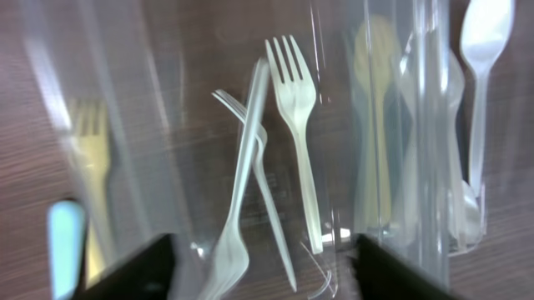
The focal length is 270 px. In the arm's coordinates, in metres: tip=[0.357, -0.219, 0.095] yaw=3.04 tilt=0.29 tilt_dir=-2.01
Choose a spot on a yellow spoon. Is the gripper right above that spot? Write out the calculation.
Yellow spoon: at (385, 41)
Spot straight below the gripper: (252, 170)
Gap right in the picture ≈ 0.093 m
Gap up in the picture ≈ 0.092 m
Picture right, in the arm's axes = (cos(yaw), sin(yaw)) = (cos(3.04), sin(3.04)) = (-0.995, 0.101)
Picture up, in the arm's axes = (-sin(yaw), cos(yaw)) = (-0.101, -0.995)
Move = gap right × picture right + gap up × picture up = 0.093 × (-0.995, 0.101) + 0.092 × (-0.101, -0.995) = (-0.102, -0.082) m
New position = tip + move = (0.357, -0.219) + (-0.102, -0.082) = (0.255, -0.301) m
Length of the move = √((-0.102)² + (-0.082)²) = 0.131 m
Lined up (within 0.02 m)? 0.131 ≥ 0.02, so no
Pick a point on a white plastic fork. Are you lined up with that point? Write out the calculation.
White plastic fork: at (295, 92)
Spot straight below the gripper: (252, 170)
Gap right in the picture ≈ 0.030 m
Gap up in the picture ≈ 0.056 m
Picture right, in the arm's axes = (cos(yaw), sin(yaw)) = (cos(3.04), sin(3.04)) = (-0.995, 0.101)
Picture up, in the arm's axes = (-sin(yaw), cos(yaw)) = (-0.101, -0.995)
Move = gap right × picture right + gap up × picture up = 0.030 × (-0.995, 0.101) + 0.056 × (-0.101, -0.995) = (-0.036, -0.053) m
New position = tip + move = (0.357, -0.219) + (-0.036, -0.053) = (0.321, -0.272) m
Length of the move = √((-0.036)² + (-0.053)²) = 0.064 m
Lined up (within 0.02 m)? 0.064 ≥ 0.02, so no
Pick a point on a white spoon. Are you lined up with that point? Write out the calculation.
White spoon: at (486, 28)
Spot straight below the gripper: (252, 170)
Gap right in the picture ≈ 0.158 m
Gap up in the picture ≈ 0.100 m
Picture right, in the arm's axes = (cos(yaw), sin(yaw)) = (cos(3.04), sin(3.04)) = (-0.995, 0.101)
Picture up, in the arm's axes = (-sin(yaw), cos(yaw)) = (-0.101, -0.995)
Move = gap right × picture right + gap up × picture up = 0.158 × (-0.995, 0.101) + 0.100 × (-0.101, -0.995) = (-0.167, -0.084) m
New position = tip + move = (0.357, -0.219) + (-0.167, -0.084) = (0.190, -0.303) m
Length of the move = √((-0.167)² + (-0.084)²) = 0.187 m
Lined up (within 0.02 m)? 0.187 ≥ 0.02, so no
